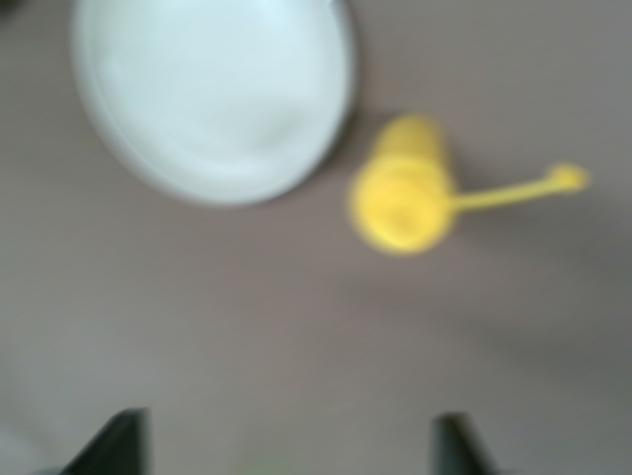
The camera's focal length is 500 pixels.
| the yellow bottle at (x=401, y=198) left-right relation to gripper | Right. |
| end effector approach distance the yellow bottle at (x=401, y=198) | 4 inches. |
